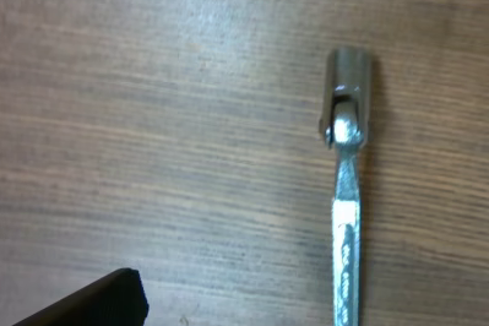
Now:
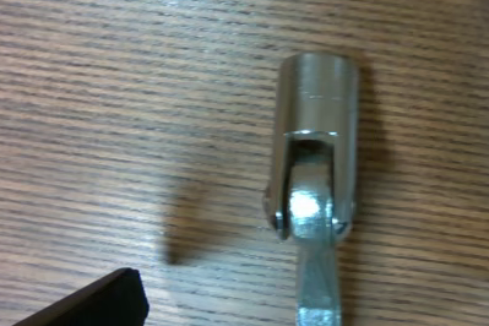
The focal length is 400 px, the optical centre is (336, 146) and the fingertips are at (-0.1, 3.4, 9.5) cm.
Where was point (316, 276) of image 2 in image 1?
[345, 173]
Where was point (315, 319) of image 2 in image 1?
[344, 209]
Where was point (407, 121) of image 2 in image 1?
[400, 93]
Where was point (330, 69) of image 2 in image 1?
[355, 55]
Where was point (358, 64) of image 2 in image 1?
[370, 58]
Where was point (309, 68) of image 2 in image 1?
[343, 53]
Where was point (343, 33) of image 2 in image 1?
[361, 40]
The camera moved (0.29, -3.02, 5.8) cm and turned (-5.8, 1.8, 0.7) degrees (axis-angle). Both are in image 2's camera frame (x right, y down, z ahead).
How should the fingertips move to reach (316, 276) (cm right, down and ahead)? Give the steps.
Same point in image 1: (345, 173)
Lens distortion: small
Corrected for the turn = (345, 173) rotated by (5.8, -1.8, -0.7) degrees = (332, 132)
Parallax in y = 132 − 276 = -144 px
Pixels from centre = 132 − 146 = -14 px
Depth = (focal length × move down − pixels from centre × move ahead) / parallax = (400 × (-3.02) − (-14) × 5.8) / (-144) = (-1208 − (-81.2)) / (-144) = -1126.8 / (-144) = 7.8 cm
Right of the camera = (x − centre x) × depth / focal length = (316 − 336) × 7.8 / 400 = -0.4 cm
Down from the camera = (y − centre y) × depth / focal length = (276 − 146) × 7.8 / 400 = 2.5 cm
Offset = (right, down, depth) − fingertips = (-0.4, 2.5, 7.8) − (-0.1, 3.4, 9.5) = (-0.3, -0.9, -1.7) cm
Would the fingertips close on that exact spot? maybe
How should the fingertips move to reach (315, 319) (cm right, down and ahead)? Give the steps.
Same point in image 1: (344, 209)
Lens distortion: small
Corrected for the turn = (344, 209) rotated by (5.8, -1.8, -0.7) degrees = (332, 168)
Parallax in y = 168 − 319 = -151 px
Pixels from centre = 168 − 146 = 22 px
Depth = (focal length × move down − pixels from centre × move ahead) / parallax = (400 × (-3.02) − 22 × 5.8) / (-151) = (-1208 − 127.6) / (-151) = -1335.6 / (-151) = 8.8 cm
Right of the camera = (x − centre x) × depth / focal length = (315 − 336) × 8.8 / 400 = -0.5 cm
Down from the camera = (y − centre y) × depth / focal length = (319 − 146) × 8.8 / 400 = 3.8 cm
Offset = (right, down, depth) − fingertips = (-0.5, 3.8, 8.8) − (-0.1, 3.4, 9.5) = (-0.4, 0.4, -0.7) cm
Would the fingertips close on that exact spot? yes
